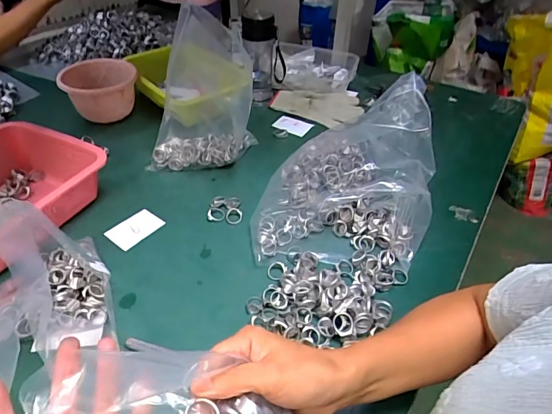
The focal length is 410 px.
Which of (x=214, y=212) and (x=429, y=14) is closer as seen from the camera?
(x=214, y=212)

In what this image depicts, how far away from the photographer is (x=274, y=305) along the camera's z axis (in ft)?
1.666

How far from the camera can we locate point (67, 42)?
3.663 ft

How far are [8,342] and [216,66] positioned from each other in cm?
66.5

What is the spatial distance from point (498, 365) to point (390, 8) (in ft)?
6.522

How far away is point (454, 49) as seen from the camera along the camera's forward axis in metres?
1.755

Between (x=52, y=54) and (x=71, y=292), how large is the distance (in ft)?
2.862

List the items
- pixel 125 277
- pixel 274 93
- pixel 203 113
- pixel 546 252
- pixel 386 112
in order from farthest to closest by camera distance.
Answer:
pixel 546 252
pixel 274 93
pixel 203 113
pixel 386 112
pixel 125 277

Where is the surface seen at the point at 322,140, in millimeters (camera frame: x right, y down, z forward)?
(82, -117, 711)

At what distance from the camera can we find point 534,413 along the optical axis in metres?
0.221

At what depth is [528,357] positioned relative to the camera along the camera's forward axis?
0.255 m

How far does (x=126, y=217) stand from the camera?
0.635m

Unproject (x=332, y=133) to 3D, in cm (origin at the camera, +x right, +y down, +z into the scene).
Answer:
(9.9, -12.8, 71.0)

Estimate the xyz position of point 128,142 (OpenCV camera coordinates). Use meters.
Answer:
(-0.297, -0.129, 0.816)

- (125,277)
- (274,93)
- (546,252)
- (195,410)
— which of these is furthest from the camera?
(546,252)

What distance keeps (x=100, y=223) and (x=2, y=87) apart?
1.760 feet

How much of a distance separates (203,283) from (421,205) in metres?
0.321

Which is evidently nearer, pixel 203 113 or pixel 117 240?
pixel 117 240

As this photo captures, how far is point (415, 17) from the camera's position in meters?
1.872

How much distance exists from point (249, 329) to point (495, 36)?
2.007 metres

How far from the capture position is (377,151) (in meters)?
0.656

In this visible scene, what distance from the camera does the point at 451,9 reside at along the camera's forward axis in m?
1.899

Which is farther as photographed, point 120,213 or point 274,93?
point 274,93
